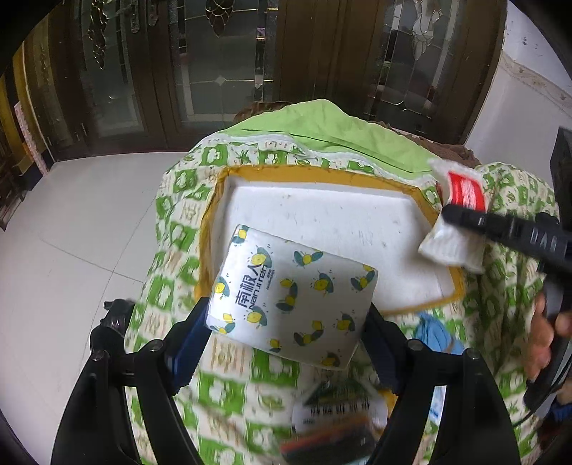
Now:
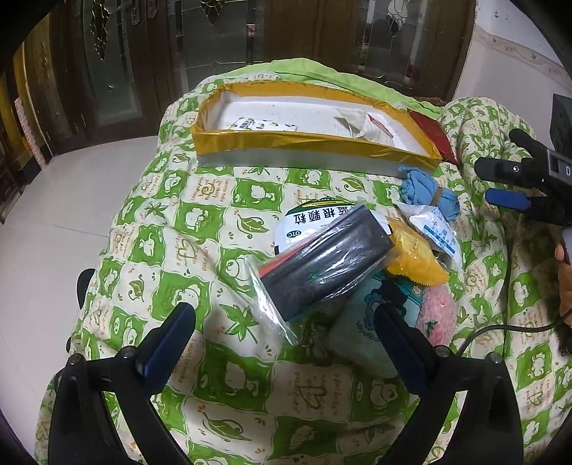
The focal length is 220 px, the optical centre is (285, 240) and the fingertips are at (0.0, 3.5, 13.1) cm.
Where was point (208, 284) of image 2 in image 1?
[242, 454]
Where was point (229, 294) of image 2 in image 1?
[258, 461]
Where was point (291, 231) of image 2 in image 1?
[307, 419]
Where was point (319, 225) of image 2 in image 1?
[331, 421]
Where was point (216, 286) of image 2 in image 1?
[248, 457]
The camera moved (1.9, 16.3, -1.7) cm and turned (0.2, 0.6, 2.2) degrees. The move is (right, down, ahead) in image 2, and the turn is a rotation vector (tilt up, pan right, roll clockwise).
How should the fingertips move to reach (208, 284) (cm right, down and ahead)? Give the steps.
In image 1: (242, 454)
Lens distortion: too large to triangulate
Estimated depth ≈ 14.1 cm
Right of the camera ≈ -5.2 cm
Down from the camera ≈ 3.0 cm
From the fingertips = (right, down, depth) − fingertips = (-5.2, 3.0, 14.1) − (0.0, 3.5, 13.1) = (-5.2, -0.5, 1.0) cm
Between the fingers? no
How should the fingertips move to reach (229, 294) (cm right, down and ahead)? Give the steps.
In image 1: (258, 461)
Lens distortion: too large to triangulate
Estimated depth ≈ 13.9 cm
Right of the camera ≈ -3.7 cm
Down from the camera ≈ 3.6 cm
From the fingertips = (right, down, depth) − fingertips = (-3.7, 3.6, 13.9) − (0.0, 3.5, 13.1) = (-3.7, 0.1, 0.8) cm
Between the fingers? maybe
